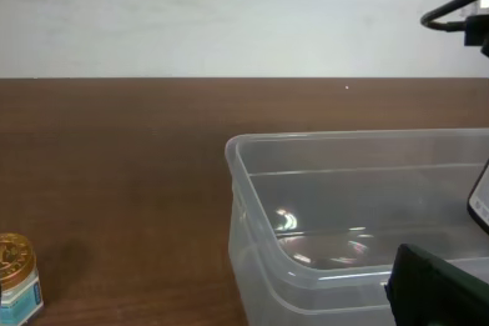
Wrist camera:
### Would pushing the small gold-lidded jar at [10, 247] toward the gripper mean moving it leftward in the camera's view?
A: no
B: yes
A

### To tow the container at [344, 194] closer to the centre of the photo, which side of it should the rope be tied to, left or right?
A: left
B: right
A

